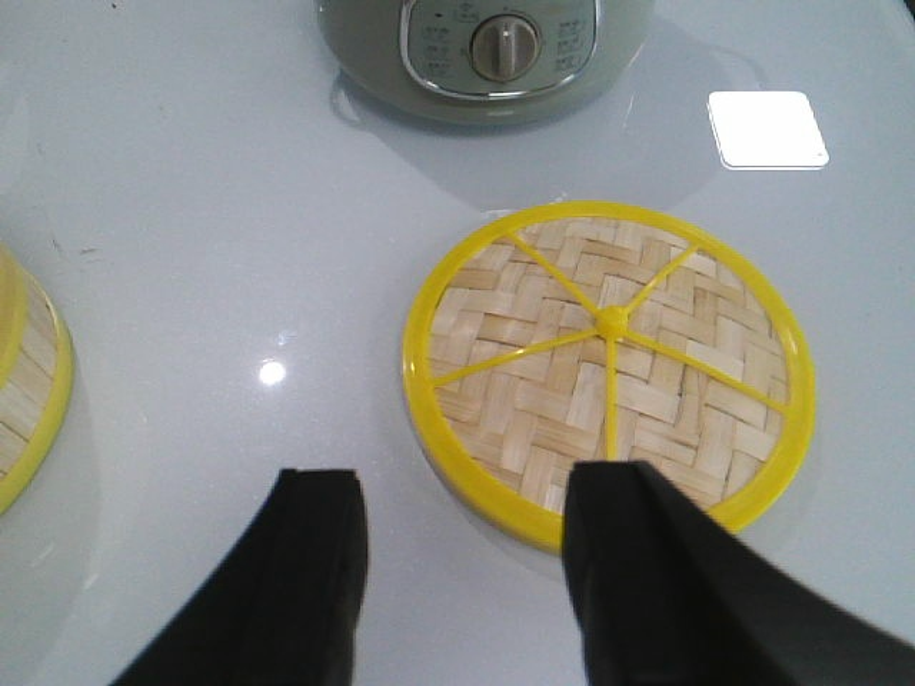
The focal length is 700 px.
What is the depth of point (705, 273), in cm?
40.7
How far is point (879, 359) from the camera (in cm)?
40.8
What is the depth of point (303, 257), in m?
0.448
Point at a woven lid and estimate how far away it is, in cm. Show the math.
Pixel: (582, 329)
Opposite edges: (407, 393), (805, 348)
Size in pixels = √((805 - 407)² + (393 - 348)²) = 401 px
Real size ≈ 21.8 cm
Distance = focal length · real size / size in pixels = 700 · 21.8 / 401 = 38.1 cm
